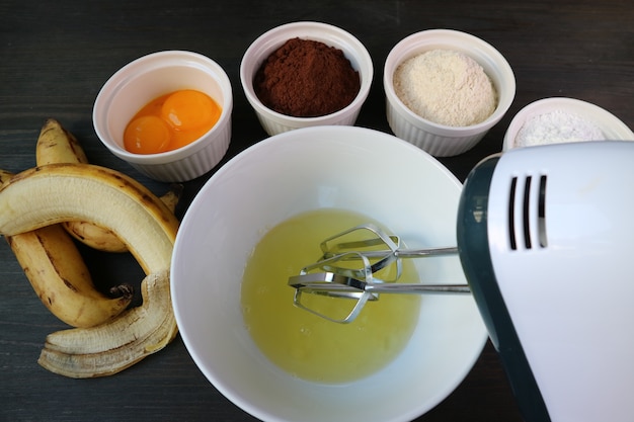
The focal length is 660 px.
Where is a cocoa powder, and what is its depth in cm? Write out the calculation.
Position in the image: (306, 79)
Edge pixels: (253, 80), (359, 79)
Size in pixels = √((359 - 253)² + (80 - 79)²) = 106 px
True size ≈ 7.1 cm
Depth = focal length × true size / size in pixels = 660 × 7.1 / 106 = 44.2 cm
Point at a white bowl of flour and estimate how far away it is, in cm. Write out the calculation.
Position in the image: (441, 88)
Edge pixels: (392, 131), (497, 51)
Size in pixels = √((497 - 392)² + (131 - 51)²) = 132 px
True size ≈ 8.9 cm
Depth = focal length × true size / size in pixels = 660 × 8.9 / 132 = 44.5 cm
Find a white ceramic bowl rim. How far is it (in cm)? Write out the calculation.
Position in the image: (154, 65)
Edge pixels: (94, 128), (226, 74)
Size in pixels = √((226 - 94)² + (128 - 74)²) = 143 px
True size ≈ 9.6 cm
Depth = focal length × true size / size in pixels = 660 × 9.6 / 143 = 44.3 cm
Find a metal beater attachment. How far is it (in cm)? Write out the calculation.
Position in the image: (362, 268)
Edge pixels: (289, 280), (457, 250)
Size in pixels = √((457 - 289)² + (280 - 250)²) = 171 px
True size ≈ 9.6 cm
Depth = focal length × true size / size in pixels = 660 × 9.6 / 171 = 37.1 cm
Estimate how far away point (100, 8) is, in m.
0.517
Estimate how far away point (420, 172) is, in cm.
37.1
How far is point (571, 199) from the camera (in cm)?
25.2
